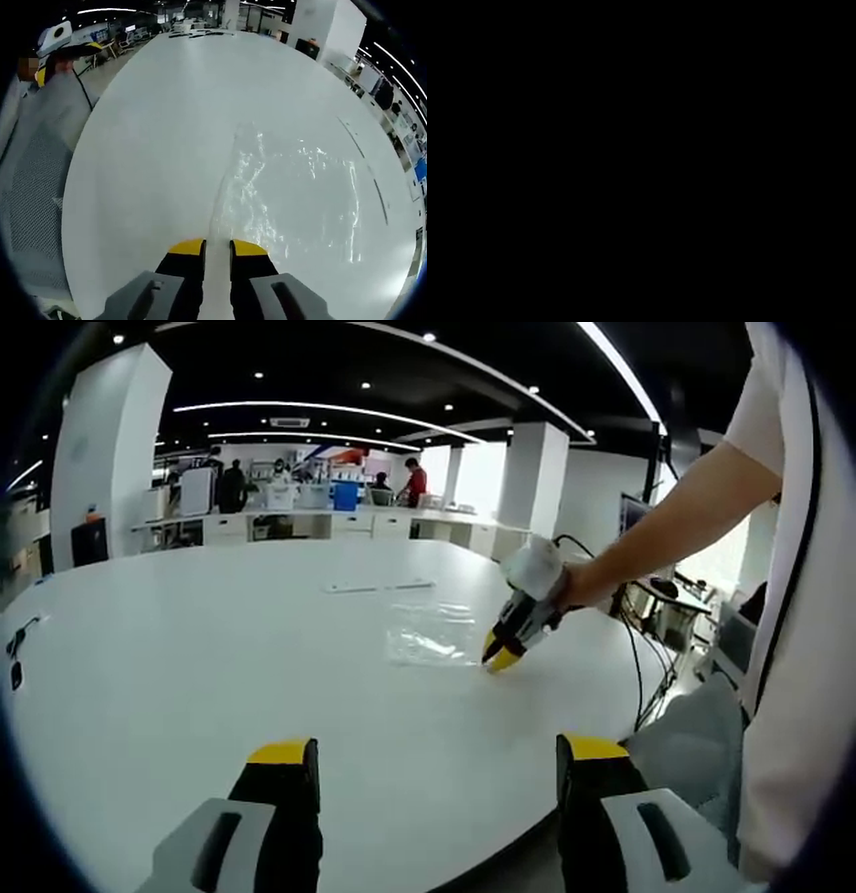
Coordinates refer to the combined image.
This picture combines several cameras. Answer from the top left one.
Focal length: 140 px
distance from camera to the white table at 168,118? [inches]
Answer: The depth is 7.9 inches.
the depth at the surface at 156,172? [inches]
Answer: Around 6.0 inches.
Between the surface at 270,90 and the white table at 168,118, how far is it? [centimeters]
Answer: About 21.5 centimeters.
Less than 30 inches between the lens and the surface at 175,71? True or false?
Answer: true
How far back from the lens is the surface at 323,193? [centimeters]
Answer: The depth is 14.4 centimeters.
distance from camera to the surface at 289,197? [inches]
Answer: Approximately 5.6 inches.
